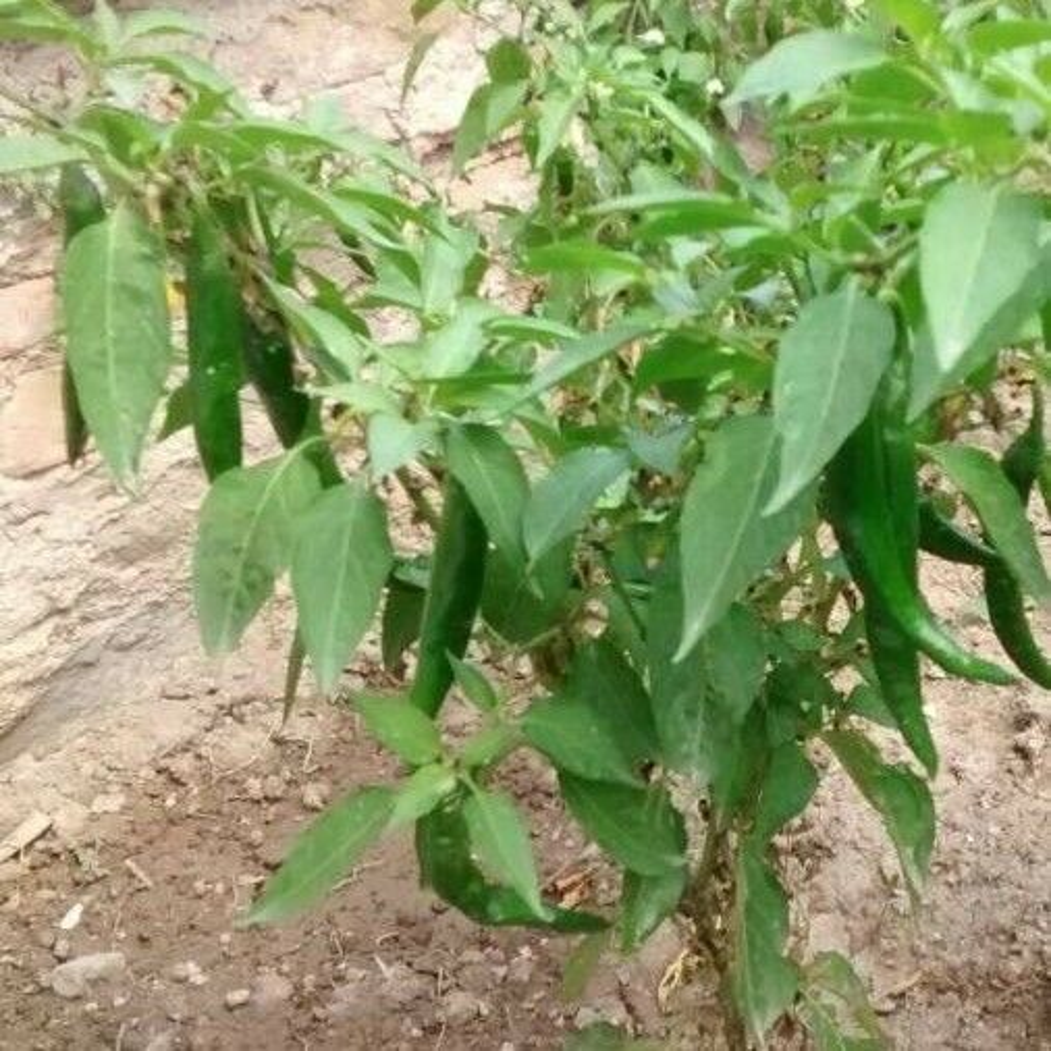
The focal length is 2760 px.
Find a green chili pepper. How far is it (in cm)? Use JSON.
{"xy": [75, 223], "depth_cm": 102.6}
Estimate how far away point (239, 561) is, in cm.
102.3
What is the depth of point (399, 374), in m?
1.04
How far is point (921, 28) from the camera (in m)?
0.88
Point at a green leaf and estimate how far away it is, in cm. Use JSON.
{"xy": [117, 333], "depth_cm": 95.9}
